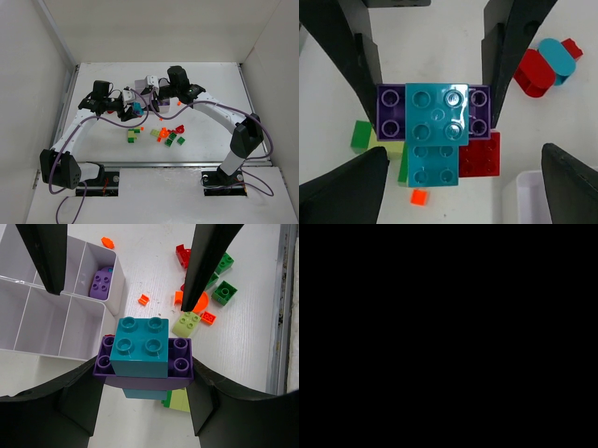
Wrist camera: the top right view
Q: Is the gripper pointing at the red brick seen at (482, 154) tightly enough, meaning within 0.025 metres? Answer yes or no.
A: No.
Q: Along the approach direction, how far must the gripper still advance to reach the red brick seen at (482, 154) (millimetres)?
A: About 36 millimetres.
